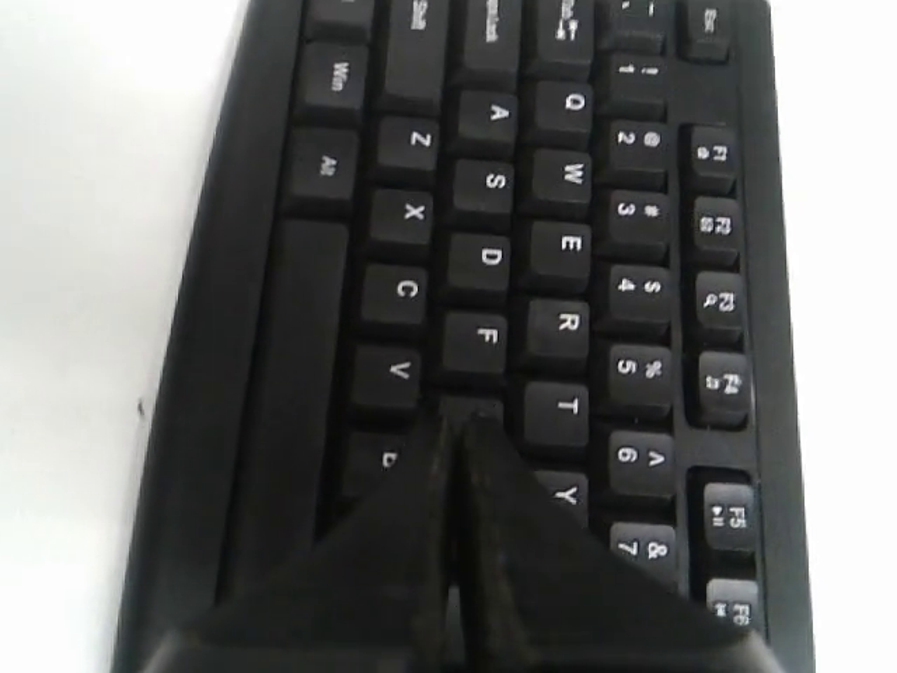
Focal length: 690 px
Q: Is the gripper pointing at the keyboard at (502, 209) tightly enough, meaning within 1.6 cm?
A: no
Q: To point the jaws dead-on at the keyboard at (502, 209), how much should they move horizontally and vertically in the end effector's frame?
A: right by 0.012 m, then up by 0.038 m
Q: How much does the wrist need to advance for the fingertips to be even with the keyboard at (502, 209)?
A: 0.063 m
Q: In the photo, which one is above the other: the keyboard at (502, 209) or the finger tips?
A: the keyboard at (502, 209)
